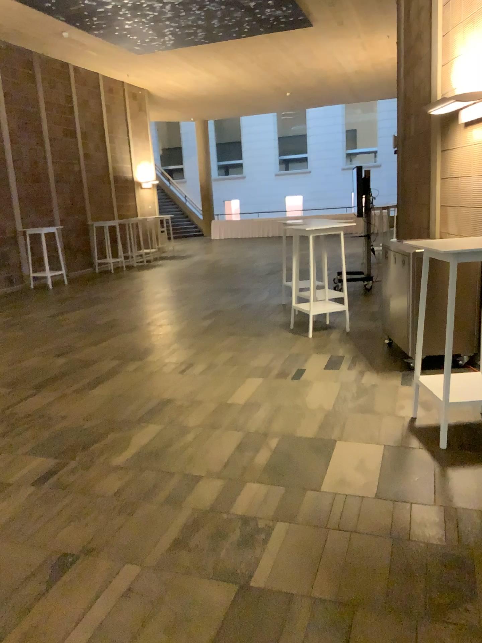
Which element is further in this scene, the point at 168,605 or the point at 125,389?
the point at 125,389

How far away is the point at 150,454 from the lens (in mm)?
3297

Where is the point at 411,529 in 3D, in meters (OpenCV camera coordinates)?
(0.78, 0.98, 2.44)

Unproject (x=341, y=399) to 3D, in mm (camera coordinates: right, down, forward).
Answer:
(756, 633, 4004)

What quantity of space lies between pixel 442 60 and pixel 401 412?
10.2 ft

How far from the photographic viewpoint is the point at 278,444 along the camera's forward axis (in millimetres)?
3330

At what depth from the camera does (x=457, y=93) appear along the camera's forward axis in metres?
4.60

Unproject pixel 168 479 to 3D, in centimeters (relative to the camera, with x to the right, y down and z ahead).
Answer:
(-40, 92, 299)

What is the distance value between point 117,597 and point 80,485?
988mm

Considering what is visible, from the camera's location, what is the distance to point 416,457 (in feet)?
10.1

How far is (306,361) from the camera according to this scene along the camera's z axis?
4906 mm

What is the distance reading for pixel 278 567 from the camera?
7.34 feet

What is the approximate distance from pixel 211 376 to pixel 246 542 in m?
2.32

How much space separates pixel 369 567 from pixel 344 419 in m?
1.48

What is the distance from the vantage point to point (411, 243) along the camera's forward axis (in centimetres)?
332

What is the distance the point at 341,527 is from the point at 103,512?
1185 millimetres

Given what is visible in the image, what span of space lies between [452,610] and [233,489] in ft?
3.95

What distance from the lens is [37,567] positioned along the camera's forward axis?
2316 millimetres

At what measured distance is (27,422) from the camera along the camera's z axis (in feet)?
12.8
